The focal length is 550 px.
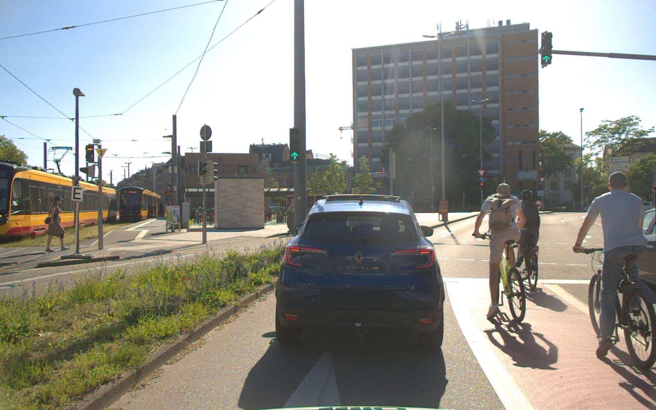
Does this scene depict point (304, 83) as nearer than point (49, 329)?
No

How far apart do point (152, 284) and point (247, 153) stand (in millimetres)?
62291

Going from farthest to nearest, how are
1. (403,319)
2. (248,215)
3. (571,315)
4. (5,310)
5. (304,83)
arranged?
(248,215), (304,83), (571,315), (5,310), (403,319)

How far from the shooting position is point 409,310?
527 cm

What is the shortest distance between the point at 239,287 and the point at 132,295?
1.64m

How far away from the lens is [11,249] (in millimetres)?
20977

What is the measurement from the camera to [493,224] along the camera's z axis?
24.4ft

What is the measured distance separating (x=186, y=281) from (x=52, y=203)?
46.1 ft

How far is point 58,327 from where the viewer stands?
6.00 metres

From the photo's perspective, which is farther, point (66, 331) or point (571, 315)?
point (571, 315)

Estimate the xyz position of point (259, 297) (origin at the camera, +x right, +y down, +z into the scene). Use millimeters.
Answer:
(-1164, 1426, 8651)

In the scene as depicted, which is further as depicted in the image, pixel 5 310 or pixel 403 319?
pixel 5 310

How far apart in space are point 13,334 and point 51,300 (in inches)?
89.9

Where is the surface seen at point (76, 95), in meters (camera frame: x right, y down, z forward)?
(-7.45, -2.92, 15.97)

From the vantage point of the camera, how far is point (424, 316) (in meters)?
5.29

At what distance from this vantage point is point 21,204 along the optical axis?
24.7 meters

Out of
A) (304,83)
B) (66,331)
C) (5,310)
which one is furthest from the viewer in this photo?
(304,83)

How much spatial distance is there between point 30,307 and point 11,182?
68.2 ft

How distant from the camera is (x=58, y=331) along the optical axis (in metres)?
5.88

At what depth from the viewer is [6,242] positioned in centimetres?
2562

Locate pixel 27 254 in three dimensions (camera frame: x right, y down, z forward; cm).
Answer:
(-1026, 170, 1848)

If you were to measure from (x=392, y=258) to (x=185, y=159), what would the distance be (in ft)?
215

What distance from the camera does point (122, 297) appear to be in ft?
25.0
